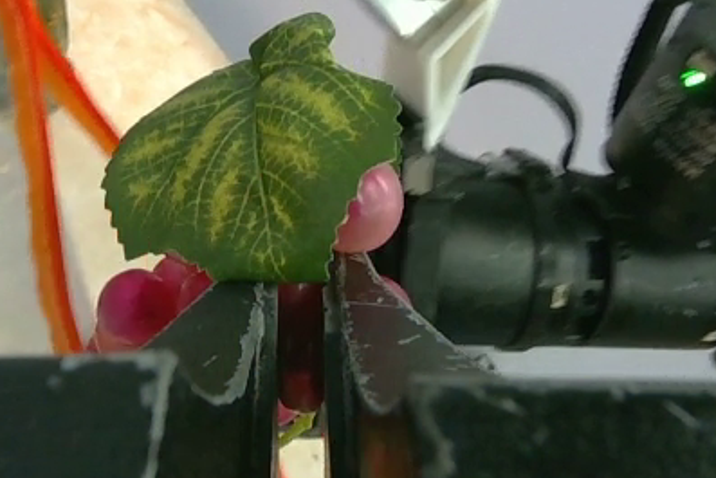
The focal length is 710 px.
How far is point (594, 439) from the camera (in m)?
0.032
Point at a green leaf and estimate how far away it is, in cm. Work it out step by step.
Location: (251, 157)
Endpoints: (153, 254), (391, 91)
Apparent span = √((391 − 153)² + (254 − 91)²) = 288 px
Real span ≈ 4.5 cm
Depth = focal length × real span ÷ apparent span = 710 × 4.5 ÷ 288 = 11.1 cm
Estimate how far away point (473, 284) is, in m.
0.200
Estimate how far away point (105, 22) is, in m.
0.721
